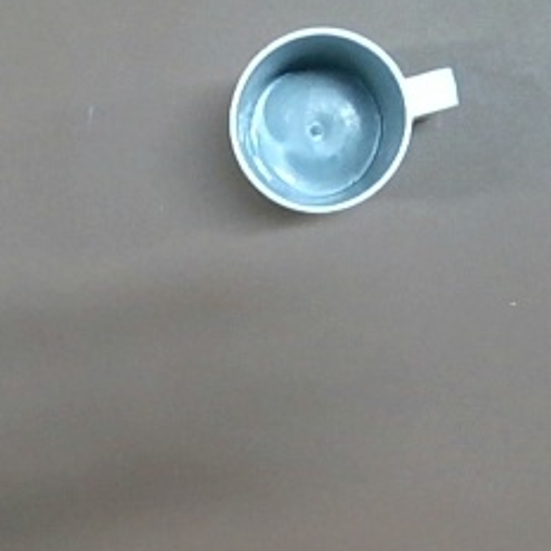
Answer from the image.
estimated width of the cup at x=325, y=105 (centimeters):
8.9
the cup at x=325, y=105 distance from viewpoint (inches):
19.3
